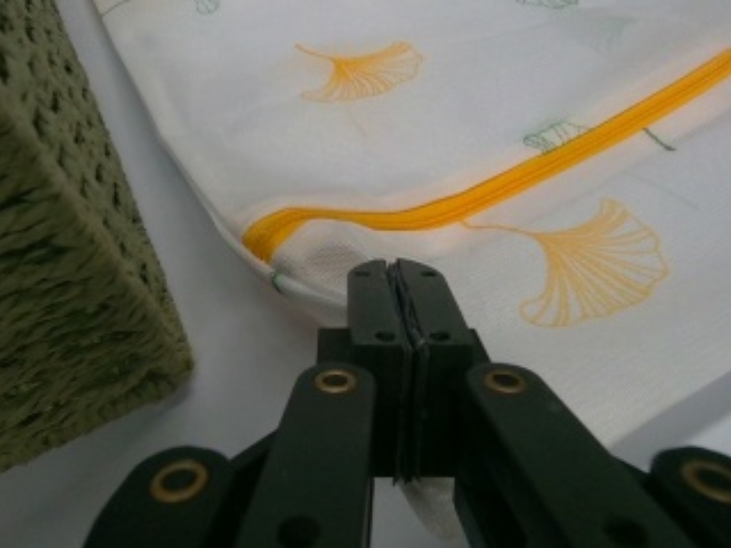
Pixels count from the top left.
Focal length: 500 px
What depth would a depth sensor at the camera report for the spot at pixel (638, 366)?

12 centimetres, roughly.

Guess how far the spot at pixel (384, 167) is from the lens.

It's about 17 centimetres away.

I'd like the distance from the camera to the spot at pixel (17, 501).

11 centimetres or so.

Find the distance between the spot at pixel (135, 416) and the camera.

The depth is 12 centimetres.

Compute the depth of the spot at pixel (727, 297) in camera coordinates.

Looks like 14 centimetres.

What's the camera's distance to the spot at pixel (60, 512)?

Approximately 11 centimetres.

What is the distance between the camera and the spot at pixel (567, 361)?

It's roughly 12 centimetres from the lens.

